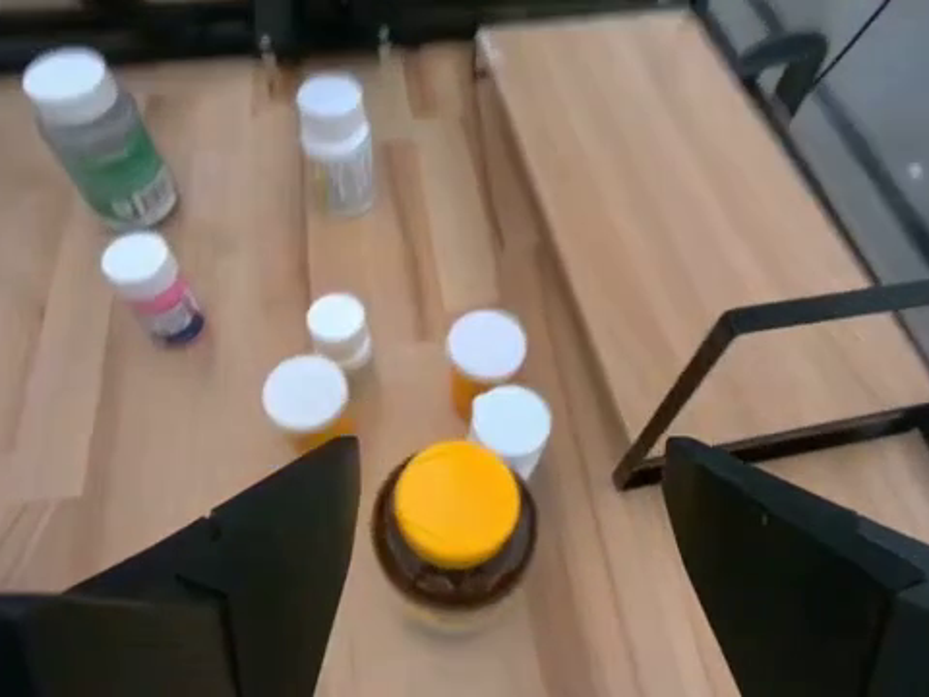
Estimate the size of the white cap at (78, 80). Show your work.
True size: about 4.8 cm
Edge pixels: (33, 104), (106, 67)
Size in the image = sqrt((106 - 33)^2 + (104 - 67)^2) = 82 px
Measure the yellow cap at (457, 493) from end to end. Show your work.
True size: about 4.7 cm
Edge pixels: (457, 442), (457, 568)
Size in the image = 568 - 442 = 126 px
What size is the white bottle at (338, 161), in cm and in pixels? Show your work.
True size: about 10.1 cm
Edge pixels: (329, 73), (344, 216)
Size in the image = sqrt((344 - 329)^2 + (216 - 73)^2) = 144 px
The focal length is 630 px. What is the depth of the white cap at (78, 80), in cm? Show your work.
Distance from the camera = focal length * true size / size in the image = 630 * 4.8 / 82 = 36.9 cm
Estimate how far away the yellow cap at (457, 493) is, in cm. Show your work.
Distance from the camera = focal length * true size / size in the image = 630 * 4.7 / 126 = 23.5 cm
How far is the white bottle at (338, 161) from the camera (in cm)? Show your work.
Distance from the camera = focal length * true size / size in the image = 630 * 10.1 / 144 = 44.2 cm
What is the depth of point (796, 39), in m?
0.556
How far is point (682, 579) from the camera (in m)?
0.360
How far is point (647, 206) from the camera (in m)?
0.446
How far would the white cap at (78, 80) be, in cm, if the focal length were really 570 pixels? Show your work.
Distance from the camera = focal length * true size / size in the image = 570 * 4.8 / 82 = 33.4 cm
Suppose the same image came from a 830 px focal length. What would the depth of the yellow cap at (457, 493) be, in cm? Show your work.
Distance from the camera = focal length * true size / size in the image = 830 * 4.7 / 126 = 31.0 cm
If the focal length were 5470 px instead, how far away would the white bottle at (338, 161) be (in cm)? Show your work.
Distance from the camera = focal length * true size / size in the image = 5470 * 10.1 / 144 = 383.7 cm
